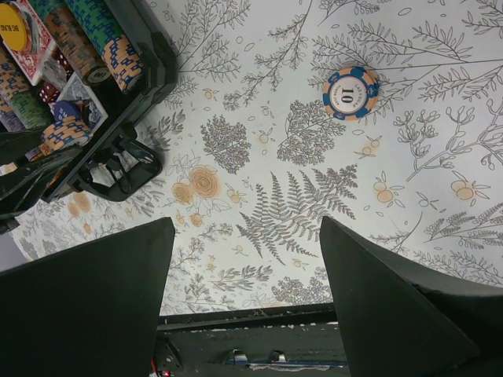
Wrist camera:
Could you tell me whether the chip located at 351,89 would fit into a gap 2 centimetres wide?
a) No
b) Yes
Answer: a
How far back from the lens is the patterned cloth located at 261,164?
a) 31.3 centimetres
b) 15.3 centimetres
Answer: a
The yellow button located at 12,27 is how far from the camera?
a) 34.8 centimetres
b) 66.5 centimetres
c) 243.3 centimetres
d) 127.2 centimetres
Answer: a
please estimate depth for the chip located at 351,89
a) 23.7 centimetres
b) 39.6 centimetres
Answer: a
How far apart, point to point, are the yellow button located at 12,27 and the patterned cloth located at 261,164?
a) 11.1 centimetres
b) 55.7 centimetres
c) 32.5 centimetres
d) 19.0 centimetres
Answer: c
